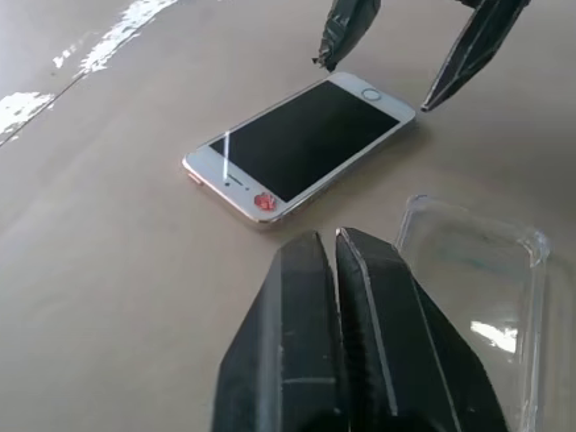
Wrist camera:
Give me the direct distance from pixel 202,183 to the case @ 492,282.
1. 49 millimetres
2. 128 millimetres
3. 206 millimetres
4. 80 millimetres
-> 2. 128 millimetres
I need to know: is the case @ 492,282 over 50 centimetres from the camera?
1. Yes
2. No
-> 2. No
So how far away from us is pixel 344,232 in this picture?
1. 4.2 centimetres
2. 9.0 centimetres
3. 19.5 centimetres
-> 2. 9.0 centimetres
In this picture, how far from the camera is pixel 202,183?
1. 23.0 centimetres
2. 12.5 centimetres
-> 1. 23.0 centimetres
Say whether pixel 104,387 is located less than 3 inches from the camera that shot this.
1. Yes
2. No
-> 2. No
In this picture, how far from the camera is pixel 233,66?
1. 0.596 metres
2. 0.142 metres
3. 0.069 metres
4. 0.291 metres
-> 4. 0.291 metres
